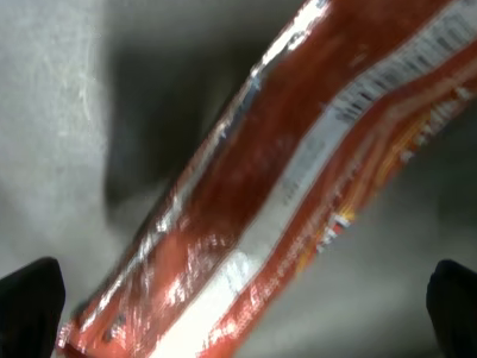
Please say whether the barcode seen at (447, 35) lies to the right of the robot's hand. Return a boolean. -> True
How far is the wrapper from where the fingertips are? No need to be exact. -> It measures 3 inches.
In this wrist-cam shot, should you move up or down to point straight at the barcode seen at (447, 35)? -> The answer is up.
